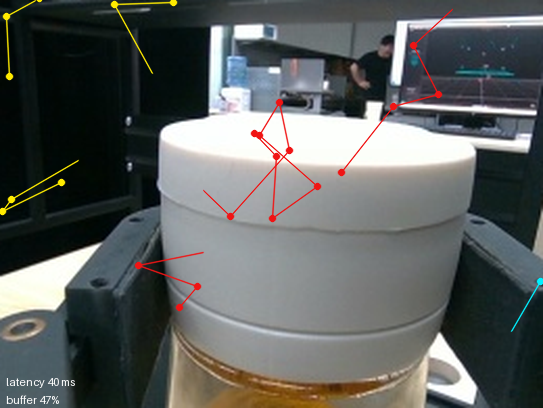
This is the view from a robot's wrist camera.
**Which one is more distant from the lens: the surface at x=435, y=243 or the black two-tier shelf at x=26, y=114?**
black two-tier shelf at x=26, y=114

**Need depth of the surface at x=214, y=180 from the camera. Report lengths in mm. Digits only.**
67

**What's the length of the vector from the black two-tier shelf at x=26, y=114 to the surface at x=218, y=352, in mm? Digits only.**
349

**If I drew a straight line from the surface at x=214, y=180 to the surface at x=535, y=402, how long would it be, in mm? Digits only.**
63

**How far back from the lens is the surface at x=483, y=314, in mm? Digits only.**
81

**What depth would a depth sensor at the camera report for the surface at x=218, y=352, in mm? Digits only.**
74

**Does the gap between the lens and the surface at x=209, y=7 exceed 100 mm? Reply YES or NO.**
YES

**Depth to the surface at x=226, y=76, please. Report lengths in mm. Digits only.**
5476

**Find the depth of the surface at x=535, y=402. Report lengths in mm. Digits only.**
74

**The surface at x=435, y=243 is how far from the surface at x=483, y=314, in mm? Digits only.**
19

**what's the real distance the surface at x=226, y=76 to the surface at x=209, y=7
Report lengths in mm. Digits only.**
5420

